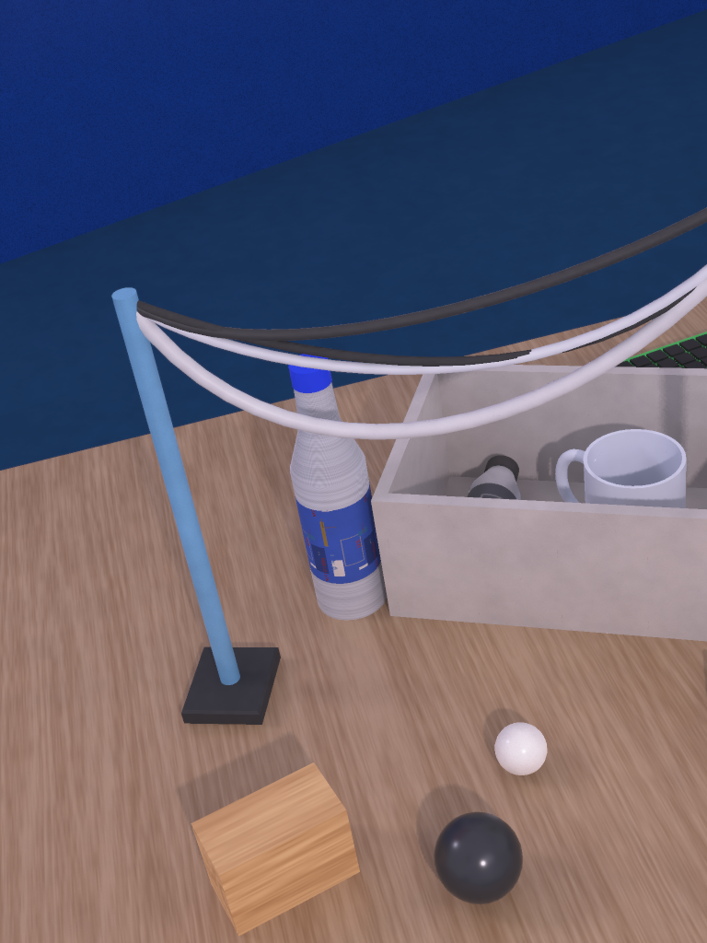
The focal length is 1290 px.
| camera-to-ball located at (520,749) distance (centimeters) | 88.8 |
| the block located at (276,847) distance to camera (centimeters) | 81.2 |
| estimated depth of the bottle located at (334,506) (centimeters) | 99.7 |
